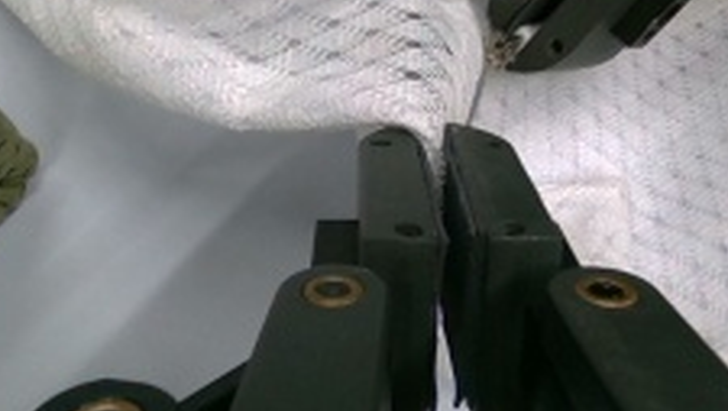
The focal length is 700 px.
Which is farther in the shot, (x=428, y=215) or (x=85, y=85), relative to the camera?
(x=85, y=85)

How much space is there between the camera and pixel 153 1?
11.7 cm

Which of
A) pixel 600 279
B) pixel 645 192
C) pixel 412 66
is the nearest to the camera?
pixel 600 279

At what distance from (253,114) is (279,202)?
0.037 m

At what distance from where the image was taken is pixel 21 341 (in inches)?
4.93

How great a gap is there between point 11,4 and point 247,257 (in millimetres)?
66

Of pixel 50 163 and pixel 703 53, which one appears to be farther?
pixel 703 53

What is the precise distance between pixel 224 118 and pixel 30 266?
0.048 metres

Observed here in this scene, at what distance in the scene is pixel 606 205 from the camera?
0.487ft

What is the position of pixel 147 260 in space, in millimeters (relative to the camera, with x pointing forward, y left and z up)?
(133, 40, -10)

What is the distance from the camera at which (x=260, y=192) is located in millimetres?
140

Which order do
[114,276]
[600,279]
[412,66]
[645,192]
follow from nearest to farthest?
[600,279] → [412,66] → [114,276] → [645,192]

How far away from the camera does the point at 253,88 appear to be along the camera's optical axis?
10.8cm

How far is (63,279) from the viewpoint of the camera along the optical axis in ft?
0.424

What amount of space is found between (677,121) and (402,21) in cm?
8.2

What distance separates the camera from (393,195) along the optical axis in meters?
0.087

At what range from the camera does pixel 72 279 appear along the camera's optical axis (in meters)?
0.130

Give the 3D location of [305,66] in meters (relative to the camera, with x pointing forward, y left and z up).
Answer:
(0.105, 0.009, 0.021)

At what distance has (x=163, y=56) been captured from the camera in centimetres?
11.4

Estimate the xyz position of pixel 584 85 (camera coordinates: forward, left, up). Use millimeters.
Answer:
(156, -49, 27)

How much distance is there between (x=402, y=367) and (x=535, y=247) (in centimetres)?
2.1

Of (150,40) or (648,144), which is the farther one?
(648,144)

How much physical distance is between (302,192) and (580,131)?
0.063 m
